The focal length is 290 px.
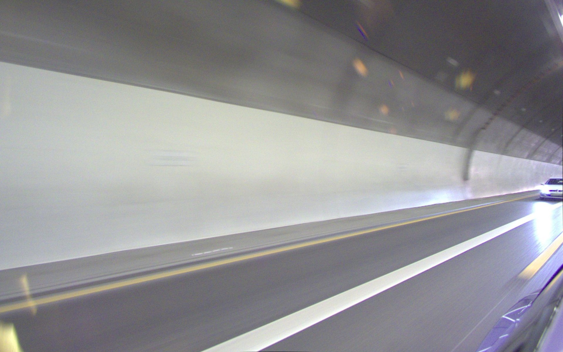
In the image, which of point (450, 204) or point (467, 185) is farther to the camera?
point (467, 185)

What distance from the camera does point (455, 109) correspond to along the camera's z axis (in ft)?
44.7

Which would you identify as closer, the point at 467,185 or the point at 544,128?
the point at 467,185

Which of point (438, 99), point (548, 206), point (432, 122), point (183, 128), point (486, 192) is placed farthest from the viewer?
point (486, 192)

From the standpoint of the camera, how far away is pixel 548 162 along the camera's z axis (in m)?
33.9

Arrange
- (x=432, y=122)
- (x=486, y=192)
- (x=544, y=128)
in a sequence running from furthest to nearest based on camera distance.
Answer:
(x=544, y=128)
(x=486, y=192)
(x=432, y=122)

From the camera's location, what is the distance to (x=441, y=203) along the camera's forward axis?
1414 centimetres

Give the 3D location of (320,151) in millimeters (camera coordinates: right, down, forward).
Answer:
(1326, -638, 9129)

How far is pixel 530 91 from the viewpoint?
16.7 meters

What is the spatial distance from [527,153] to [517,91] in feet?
47.3

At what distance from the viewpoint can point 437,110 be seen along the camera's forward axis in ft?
41.9

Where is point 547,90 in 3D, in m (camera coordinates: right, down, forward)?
(16.33, -4.77, 17.60)

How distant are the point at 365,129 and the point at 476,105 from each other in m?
8.17

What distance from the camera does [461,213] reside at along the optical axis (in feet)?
35.7

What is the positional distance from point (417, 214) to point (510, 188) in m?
19.3

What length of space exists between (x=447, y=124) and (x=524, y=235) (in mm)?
8156

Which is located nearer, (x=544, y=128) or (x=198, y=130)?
(x=198, y=130)

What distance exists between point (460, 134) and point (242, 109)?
13816 millimetres

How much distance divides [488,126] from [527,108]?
152 inches

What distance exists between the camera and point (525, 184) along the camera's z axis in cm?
2696

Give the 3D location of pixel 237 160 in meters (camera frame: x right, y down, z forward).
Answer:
(-0.99, -0.29, 7.23)

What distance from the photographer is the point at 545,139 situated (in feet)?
88.5

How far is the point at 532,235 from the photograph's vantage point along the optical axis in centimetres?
715
